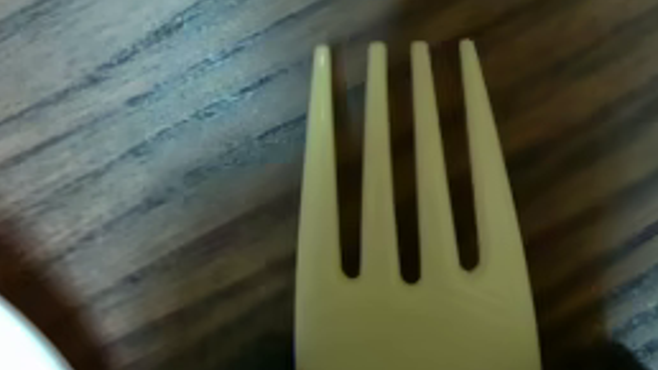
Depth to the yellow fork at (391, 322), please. 85mm, roughly.
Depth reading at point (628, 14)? Looks like 86mm.
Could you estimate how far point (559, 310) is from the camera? Approximately 96mm.
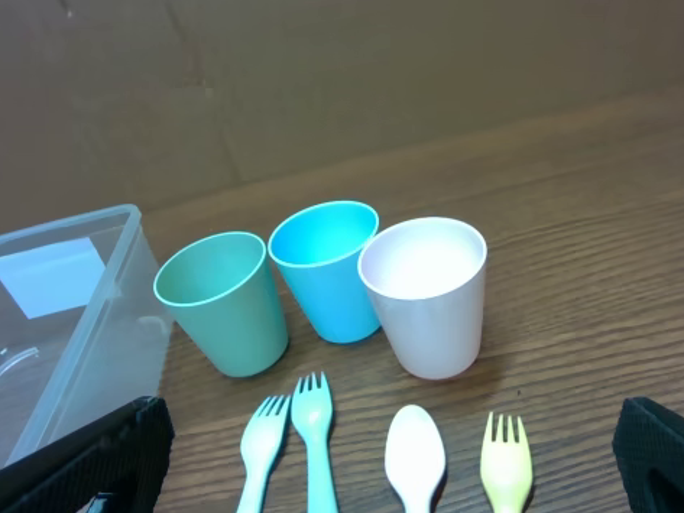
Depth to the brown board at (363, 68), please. 558mm, roughly.
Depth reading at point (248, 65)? Looks like 548mm.
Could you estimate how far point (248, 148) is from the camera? Approximately 602mm.
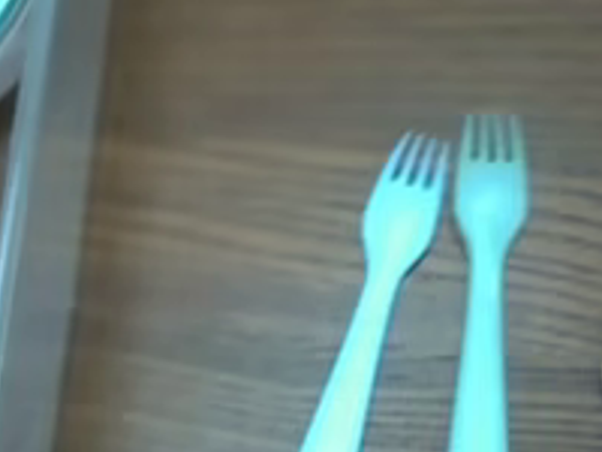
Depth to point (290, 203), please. 375mm, roughly.
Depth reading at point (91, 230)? Looks like 379mm.
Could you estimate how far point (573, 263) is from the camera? Approximately 362mm.
